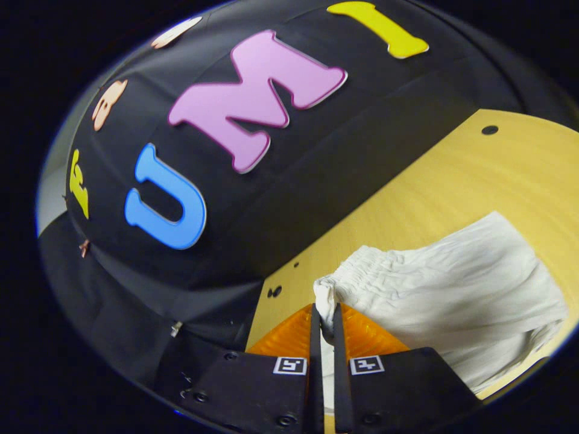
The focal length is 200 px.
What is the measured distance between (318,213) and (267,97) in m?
0.342

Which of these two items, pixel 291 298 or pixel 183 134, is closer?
pixel 183 134

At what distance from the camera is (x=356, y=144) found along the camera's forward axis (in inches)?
15.07

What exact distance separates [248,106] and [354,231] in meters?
0.397

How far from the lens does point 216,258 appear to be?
1.817 ft

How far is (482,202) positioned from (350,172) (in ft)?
0.995

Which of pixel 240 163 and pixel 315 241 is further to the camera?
pixel 315 241

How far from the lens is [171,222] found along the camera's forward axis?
1.528ft

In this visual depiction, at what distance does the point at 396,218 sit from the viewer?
36.6 centimetres

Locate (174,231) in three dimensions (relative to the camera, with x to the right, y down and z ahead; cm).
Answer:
(-33.6, 4.4, 48.4)

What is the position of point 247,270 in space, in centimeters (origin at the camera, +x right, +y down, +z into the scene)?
(-14.1, 19.4, 59.8)

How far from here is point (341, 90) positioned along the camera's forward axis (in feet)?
0.984

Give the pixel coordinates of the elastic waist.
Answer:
(354, 271)

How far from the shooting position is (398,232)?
1.087 feet

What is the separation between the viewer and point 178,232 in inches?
19.15

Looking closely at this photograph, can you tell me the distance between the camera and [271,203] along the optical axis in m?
0.464

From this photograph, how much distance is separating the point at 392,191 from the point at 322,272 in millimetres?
294

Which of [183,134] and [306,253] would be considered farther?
[306,253]
